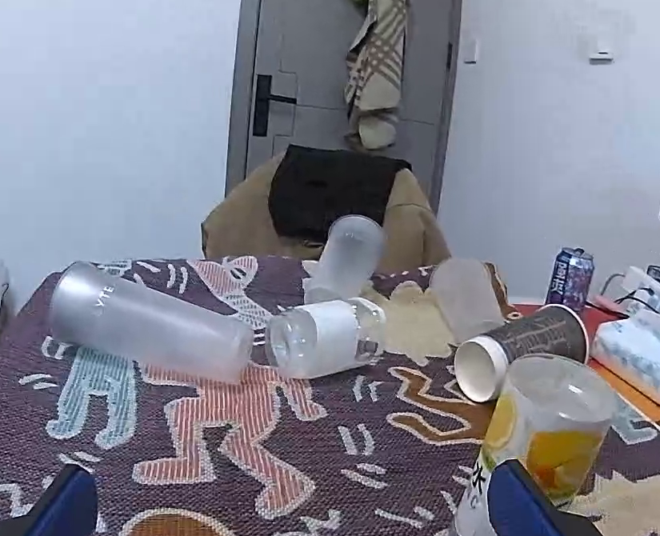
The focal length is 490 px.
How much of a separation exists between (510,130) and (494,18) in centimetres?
47.9

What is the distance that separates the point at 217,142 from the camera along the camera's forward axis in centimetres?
179.4

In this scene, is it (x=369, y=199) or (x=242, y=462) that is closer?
(x=242, y=462)

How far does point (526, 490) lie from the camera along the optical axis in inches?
3.69

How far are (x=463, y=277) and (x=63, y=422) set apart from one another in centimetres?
50.2

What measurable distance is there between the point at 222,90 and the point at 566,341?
160.5 centimetres

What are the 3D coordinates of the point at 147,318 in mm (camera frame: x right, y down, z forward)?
(-165, 43, 423)

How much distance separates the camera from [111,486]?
11.08 inches

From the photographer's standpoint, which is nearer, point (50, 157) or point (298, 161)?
point (298, 161)

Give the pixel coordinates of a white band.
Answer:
(327, 338)

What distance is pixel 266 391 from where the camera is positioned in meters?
0.429

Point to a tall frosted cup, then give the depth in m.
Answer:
(147,326), 0.421 m

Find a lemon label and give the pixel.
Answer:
(531, 458)

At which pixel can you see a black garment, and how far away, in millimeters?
[331,202], 1171 millimeters

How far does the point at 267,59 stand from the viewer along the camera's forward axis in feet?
5.727

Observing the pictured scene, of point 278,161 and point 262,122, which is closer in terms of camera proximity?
point 278,161

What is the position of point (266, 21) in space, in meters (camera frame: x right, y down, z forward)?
(-0.222, -0.944, 1.692)

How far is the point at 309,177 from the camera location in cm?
119.4

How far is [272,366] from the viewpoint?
474 millimetres

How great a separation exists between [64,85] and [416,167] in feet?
4.728

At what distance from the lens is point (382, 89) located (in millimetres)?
1736
